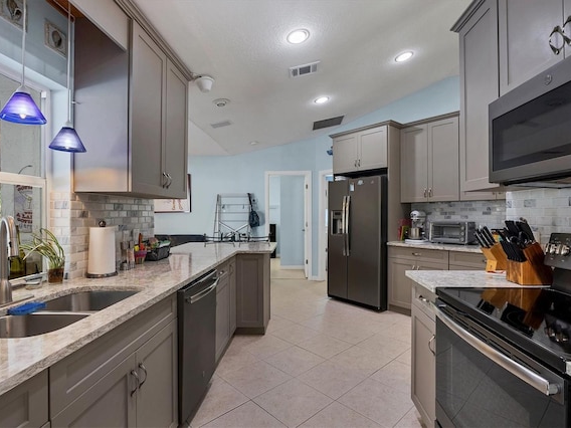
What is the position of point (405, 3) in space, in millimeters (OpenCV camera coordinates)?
(877, -1533, 2169)

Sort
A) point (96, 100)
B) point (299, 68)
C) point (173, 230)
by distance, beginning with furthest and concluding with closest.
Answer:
point (173, 230) > point (299, 68) > point (96, 100)

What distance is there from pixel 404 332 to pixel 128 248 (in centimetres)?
274

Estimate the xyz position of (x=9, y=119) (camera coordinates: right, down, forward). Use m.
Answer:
(-1.09, -0.38, 1.26)

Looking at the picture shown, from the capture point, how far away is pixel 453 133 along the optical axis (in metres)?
3.46

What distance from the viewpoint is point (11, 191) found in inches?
63.3

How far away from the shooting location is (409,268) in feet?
11.8

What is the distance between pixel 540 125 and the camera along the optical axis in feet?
3.77

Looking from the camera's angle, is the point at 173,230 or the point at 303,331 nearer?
the point at 303,331

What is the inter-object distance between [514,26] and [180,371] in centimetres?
245

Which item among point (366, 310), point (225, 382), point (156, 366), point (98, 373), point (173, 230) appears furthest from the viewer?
point (173, 230)

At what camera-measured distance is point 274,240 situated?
8946 mm

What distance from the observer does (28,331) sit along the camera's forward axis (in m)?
1.29

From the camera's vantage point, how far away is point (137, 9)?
178 cm

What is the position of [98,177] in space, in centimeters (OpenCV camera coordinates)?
(-107, -21, 179)

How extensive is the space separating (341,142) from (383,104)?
3.02ft

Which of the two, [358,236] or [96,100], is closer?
[96,100]

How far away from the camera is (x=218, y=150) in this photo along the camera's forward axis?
5.90 m

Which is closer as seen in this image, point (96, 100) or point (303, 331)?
point (96, 100)

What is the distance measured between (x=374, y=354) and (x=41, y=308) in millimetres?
2412

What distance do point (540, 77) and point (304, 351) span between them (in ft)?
8.35

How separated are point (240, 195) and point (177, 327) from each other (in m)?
4.90

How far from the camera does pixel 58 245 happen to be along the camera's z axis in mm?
1709
